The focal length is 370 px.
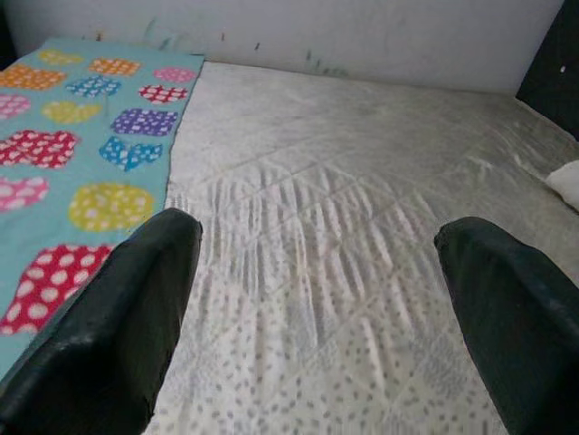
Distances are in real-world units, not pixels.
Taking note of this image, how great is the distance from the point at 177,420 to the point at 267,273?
225 mm

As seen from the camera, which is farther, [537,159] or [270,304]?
[537,159]

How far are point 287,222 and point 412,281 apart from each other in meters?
0.226

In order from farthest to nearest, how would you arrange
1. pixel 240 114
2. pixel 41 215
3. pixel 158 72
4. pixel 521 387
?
pixel 158 72, pixel 240 114, pixel 41 215, pixel 521 387

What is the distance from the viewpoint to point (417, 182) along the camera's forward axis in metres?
0.821

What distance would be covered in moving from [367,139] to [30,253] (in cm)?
76.8

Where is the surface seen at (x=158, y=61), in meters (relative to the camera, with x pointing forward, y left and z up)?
(1.184, 0.427, 0.490)

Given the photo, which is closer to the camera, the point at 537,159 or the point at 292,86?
the point at 537,159

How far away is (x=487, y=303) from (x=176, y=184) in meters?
0.664

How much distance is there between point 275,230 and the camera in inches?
24.43

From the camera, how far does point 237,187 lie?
70.7cm

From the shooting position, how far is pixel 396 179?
0.818 m

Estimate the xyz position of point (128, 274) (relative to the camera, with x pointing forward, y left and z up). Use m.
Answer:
(0.067, 0.030, -0.011)

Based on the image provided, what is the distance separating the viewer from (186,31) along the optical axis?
4.093ft

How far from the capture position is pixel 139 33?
1238 mm

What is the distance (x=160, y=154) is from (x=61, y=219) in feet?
0.809

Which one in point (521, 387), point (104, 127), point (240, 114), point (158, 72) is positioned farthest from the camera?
point (158, 72)

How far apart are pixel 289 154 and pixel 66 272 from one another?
501 millimetres

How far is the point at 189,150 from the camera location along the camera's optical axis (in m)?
0.790

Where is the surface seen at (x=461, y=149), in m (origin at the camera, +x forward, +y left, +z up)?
(1.002, -0.463, 0.173)

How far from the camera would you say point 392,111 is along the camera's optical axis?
1.169m

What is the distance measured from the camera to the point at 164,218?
0.089m

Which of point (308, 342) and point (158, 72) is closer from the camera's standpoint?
point (308, 342)
